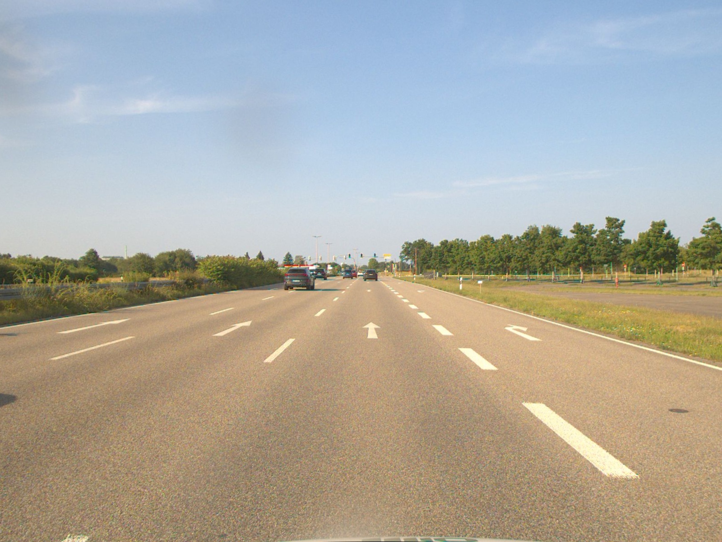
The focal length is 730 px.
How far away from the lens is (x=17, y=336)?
52.6 ft

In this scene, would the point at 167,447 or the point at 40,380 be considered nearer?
the point at 167,447

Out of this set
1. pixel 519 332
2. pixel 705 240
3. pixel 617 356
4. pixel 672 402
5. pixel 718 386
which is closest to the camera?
pixel 672 402

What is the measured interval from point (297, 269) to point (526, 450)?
44895 mm

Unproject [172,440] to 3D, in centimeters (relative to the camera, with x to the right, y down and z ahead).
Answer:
(-169, 145, 661)

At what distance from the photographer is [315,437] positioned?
6737mm

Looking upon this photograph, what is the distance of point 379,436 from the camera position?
6804 millimetres

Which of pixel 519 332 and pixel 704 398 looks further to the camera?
pixel 519 332

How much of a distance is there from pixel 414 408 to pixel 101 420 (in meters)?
3.30

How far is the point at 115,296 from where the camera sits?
27.2 m

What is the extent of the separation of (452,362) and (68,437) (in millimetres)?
6987

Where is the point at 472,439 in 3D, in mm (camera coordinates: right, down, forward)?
(1013, 1456, 6599)

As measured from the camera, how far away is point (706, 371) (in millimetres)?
11149

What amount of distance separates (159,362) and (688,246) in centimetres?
7393

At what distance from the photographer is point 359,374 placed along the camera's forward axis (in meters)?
10.8

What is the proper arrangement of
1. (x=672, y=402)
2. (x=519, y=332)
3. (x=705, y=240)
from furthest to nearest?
(x=705, y=240) > (x=519, y=332) > (x=672, y=402)

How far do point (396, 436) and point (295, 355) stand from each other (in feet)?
21.1

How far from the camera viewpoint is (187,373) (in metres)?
10.8

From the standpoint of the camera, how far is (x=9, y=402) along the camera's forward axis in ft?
27.1

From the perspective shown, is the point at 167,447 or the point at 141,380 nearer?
the point at 167,447

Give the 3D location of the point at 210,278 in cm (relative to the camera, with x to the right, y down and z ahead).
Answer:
(-987, 47, 4815)

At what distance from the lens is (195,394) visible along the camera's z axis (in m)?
9.00

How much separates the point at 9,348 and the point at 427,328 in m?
10.0
